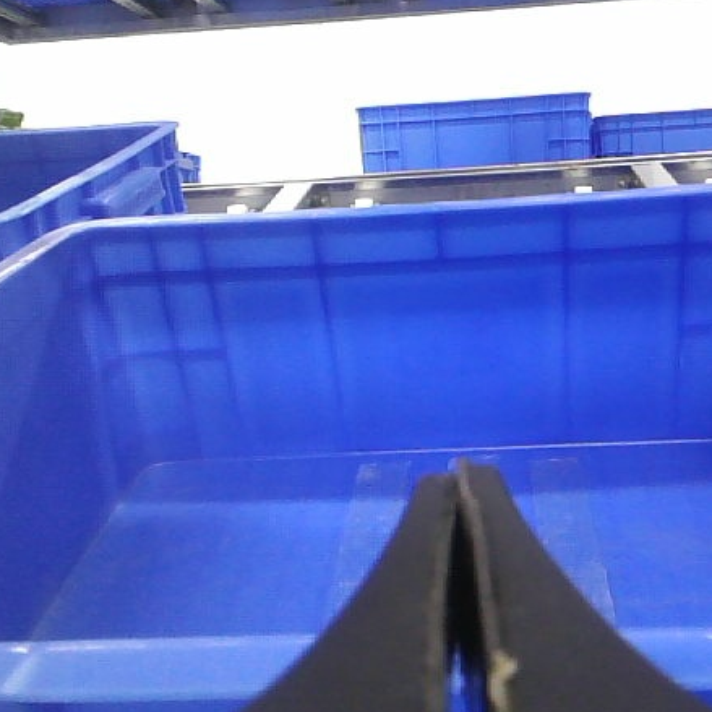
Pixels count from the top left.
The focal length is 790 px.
left shift needed to align gripper with the blue crate at pixel (190,416)?
Answer:
Yes
what is distance of the blue crate at pixel (190,416) to the camera
Answer:
0.478 m
